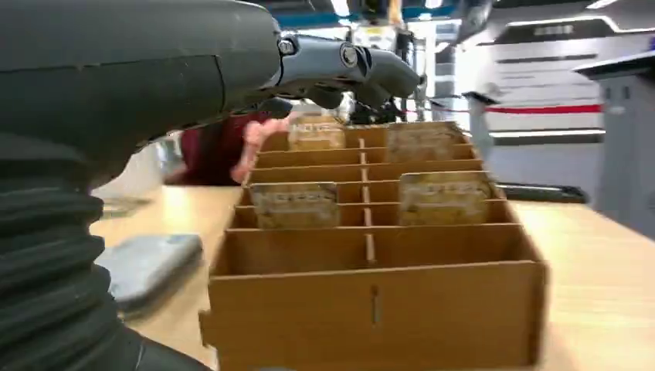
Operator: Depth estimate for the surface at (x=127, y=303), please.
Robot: 27.7 centimetres.
